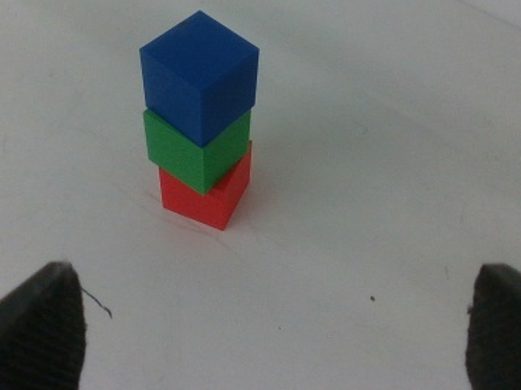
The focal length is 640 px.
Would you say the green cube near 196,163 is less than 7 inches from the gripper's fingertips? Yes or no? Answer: No.
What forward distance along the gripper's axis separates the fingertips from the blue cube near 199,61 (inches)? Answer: 9.9 inches.
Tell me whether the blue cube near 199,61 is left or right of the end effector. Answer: Left.
